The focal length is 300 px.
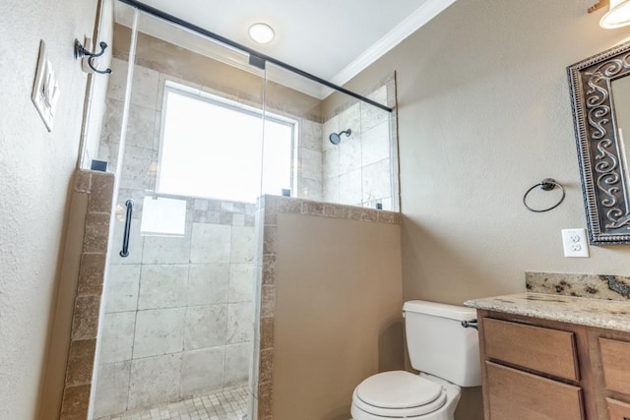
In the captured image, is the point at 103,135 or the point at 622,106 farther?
the point at 103,135

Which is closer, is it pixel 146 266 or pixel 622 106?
pixel 622 106

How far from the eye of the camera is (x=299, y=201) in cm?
176

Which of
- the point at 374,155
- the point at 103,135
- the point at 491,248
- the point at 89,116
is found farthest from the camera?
the point at 374,155

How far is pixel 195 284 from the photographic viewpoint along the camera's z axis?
231 cm

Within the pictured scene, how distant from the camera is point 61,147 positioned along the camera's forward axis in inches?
37.1

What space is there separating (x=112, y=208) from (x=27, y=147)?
0.61 metres

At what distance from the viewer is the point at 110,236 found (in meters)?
1.21

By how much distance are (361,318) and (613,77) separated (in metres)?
1.69

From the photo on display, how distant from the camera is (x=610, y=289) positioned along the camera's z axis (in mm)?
1183

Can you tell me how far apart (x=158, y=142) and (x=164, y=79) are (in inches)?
20.6

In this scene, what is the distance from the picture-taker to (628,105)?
120 centimetres

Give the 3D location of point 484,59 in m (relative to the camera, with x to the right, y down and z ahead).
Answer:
(0.99, -0.87, 1.73)

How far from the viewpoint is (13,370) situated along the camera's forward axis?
27.3 inches

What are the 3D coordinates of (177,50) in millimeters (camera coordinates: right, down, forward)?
(-1102, -1280, 2393)

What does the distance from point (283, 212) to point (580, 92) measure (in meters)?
1.50

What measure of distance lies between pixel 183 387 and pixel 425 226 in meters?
2.10

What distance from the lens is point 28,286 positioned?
752mm

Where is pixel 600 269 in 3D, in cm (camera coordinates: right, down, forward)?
(117, 24, 122)

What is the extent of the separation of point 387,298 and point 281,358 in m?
0.82

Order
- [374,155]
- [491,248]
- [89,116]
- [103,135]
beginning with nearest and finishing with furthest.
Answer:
[89,116], [491,248], [103,135], [374,155]

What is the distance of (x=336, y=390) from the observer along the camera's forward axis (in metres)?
1.73
